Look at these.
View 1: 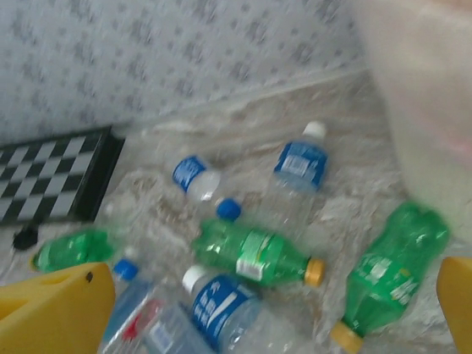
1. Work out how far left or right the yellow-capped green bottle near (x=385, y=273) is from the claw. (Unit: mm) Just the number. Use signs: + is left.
-107
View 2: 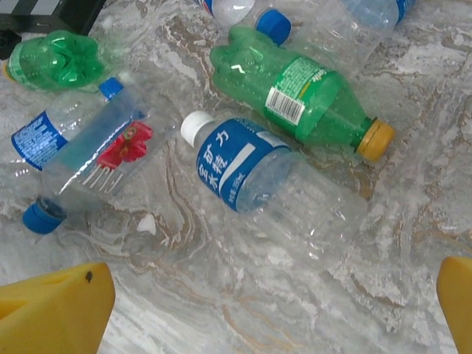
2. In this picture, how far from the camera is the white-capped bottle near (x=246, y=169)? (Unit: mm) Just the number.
227
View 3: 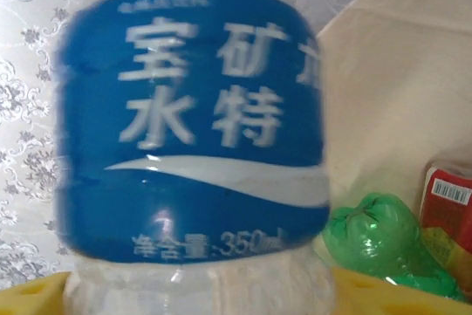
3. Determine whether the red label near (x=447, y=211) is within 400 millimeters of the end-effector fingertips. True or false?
True.
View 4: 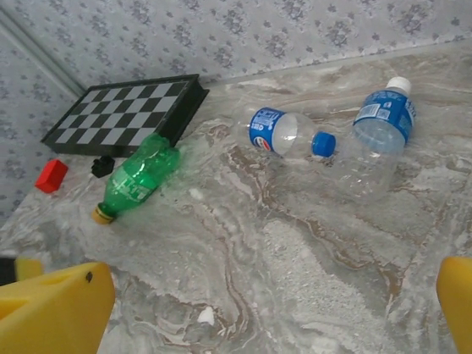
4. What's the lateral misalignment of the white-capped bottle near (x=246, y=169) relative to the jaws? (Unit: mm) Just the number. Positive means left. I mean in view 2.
+18
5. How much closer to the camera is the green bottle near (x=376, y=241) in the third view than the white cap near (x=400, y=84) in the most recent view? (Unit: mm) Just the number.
173
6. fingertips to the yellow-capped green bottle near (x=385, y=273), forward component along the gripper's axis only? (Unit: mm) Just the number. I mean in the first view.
162
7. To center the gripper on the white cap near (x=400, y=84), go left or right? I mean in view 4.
right
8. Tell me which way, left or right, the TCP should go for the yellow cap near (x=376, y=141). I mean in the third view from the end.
right
